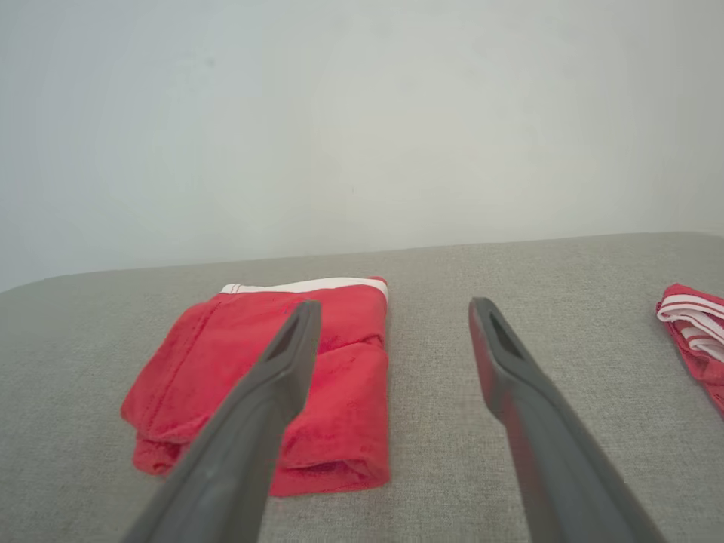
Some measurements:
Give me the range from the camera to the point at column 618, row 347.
25.0 cm

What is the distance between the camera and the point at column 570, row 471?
5.5 cm

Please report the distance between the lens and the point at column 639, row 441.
18.8 cm

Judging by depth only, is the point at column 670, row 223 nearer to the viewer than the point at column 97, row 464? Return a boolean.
False

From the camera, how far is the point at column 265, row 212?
67.2 cm

